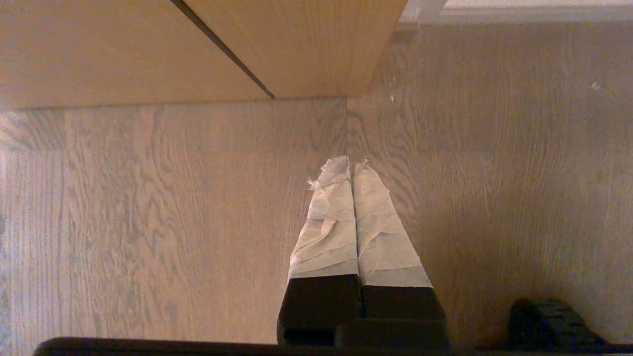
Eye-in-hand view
**camera to the point at (31, 112) distance pls
Use cm. Roughly is fine. Answer in JSON.**
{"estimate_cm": 60}

**which is nearer, the point at (406, 216) or the point at (351, 36)
Answer in JSON.**
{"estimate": "point at (351, 36)"}

**For this image, determine the depth of the point at (517, 207). Use cm. Roughly is fine. Answer in JSON.**
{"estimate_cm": 57}

**What's the depth to the point at (416, 195), in cm? Roughly is fine. Answer in JSON.**
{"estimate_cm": 58}

**what depth is the point at (343, 123) at
Use cm. Roughly is fine. Answer in JSON.**
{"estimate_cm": 58}

**Let me check the distance from the point at (175, 218) to the point at (351, 36). Use cm. Roughly is fine. Answer in JSON.**
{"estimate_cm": 48}

**What distance is the point at (175, 218) from the camera at, in cm? Roughly is fine. Answer in JSON.**
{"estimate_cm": 61}

